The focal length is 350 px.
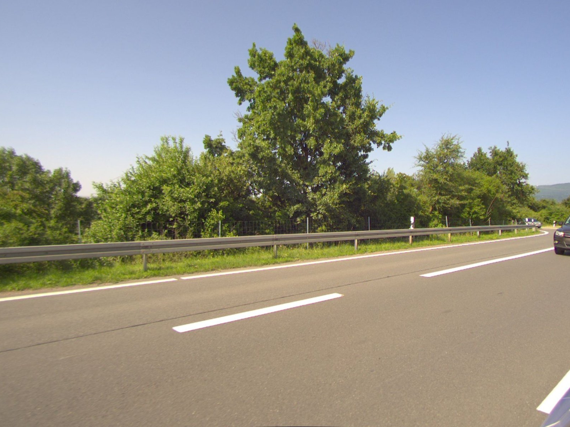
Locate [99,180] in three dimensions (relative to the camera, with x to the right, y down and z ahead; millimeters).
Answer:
(-6701, -1140, 13136)

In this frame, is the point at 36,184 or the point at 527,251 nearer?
the point at 527,251

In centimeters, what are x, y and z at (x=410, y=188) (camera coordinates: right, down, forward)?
(814, -158, 2254)

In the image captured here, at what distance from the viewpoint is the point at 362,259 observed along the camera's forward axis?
11531 millimetres

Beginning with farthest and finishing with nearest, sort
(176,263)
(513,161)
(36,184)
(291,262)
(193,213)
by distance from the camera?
(513,161)
(36,184)
(193,213)
(291,262)
(176,263)

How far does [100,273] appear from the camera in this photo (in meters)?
8.50

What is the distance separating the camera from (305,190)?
16296mm

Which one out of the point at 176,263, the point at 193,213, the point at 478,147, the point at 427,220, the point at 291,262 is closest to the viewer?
the point at 176,263

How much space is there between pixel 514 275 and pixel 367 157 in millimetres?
9368

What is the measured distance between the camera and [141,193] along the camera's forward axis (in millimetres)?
12324

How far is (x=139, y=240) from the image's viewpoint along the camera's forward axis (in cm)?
1041

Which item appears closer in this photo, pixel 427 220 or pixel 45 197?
pixel 45 197

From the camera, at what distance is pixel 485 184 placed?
28.0 meters

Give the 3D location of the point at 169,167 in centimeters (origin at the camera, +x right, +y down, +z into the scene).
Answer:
(-401, -154, 1251)

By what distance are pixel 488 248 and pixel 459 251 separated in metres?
2.44

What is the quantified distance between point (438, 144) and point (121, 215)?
67.7 feet

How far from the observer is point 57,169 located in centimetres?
1970

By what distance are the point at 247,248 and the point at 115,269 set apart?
4.84 m

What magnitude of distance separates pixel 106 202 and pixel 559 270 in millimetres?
14145

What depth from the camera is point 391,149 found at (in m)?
16.0

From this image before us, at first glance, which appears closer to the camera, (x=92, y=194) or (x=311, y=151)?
(x=92, y=194)

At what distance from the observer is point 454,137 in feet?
79.9

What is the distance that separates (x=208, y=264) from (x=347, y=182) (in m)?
8.50
